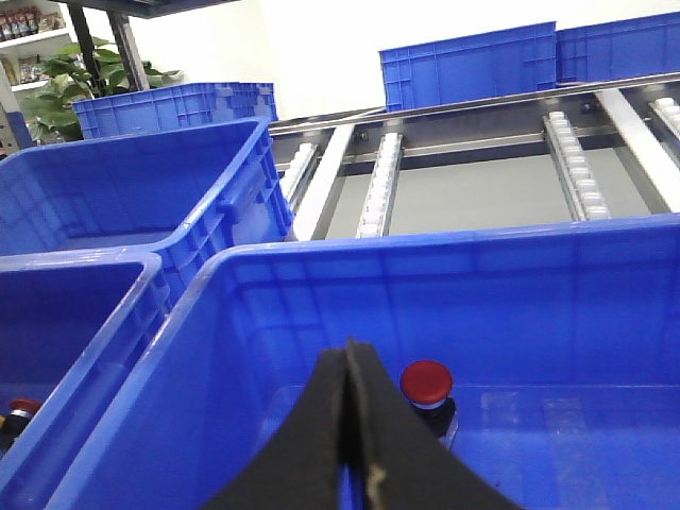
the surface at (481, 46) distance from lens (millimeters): 1340
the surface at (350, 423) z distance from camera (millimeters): 93
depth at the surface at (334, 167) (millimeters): 929
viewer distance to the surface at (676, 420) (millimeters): 409
